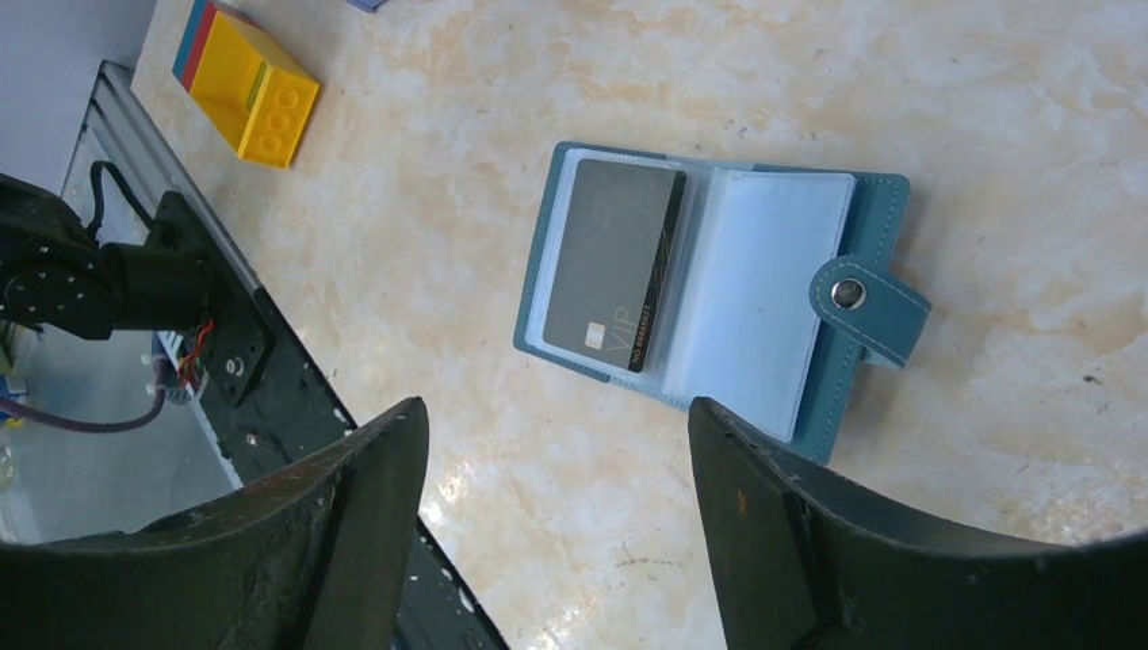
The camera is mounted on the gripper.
Query: What's the depth to the thin credit card?
[A] 14.2 centimetres
[B] 4.6 centimetres
[C] 8.0 centimetres
[D] 25.1 centimetres
Result: D
Query: How long is the thin credit card from one end to the other?
[A] 8.6 centimetres
[B] 3.1 centimetres
[C] 5.2 centimetres
Result: A
Query: how far is it the teal card holder near <838, 318> to the thin credit card near <627, 195>
[A] 22.9 centimetres
[B] 10.8 centimetres
[C] 48.7 centimetres
[D] 103.2 centimetres
Result: B
